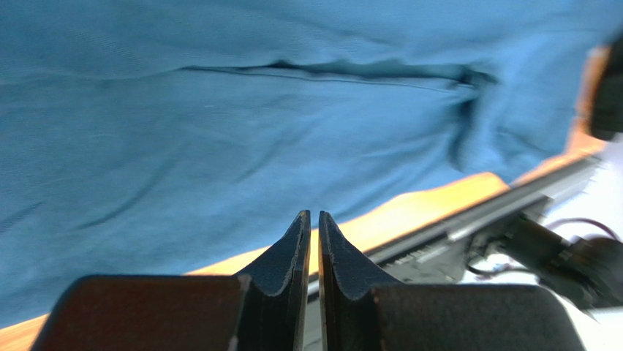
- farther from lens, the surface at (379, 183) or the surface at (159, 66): The surface at (379, 183)
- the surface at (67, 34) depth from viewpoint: 4.5 inches
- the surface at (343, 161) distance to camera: 8.5 inches
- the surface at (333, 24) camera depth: 6.7 inches
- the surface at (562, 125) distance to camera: 14.7 inches
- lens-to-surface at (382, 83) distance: 7.9 inches
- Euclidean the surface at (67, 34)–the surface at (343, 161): 6.1 inches
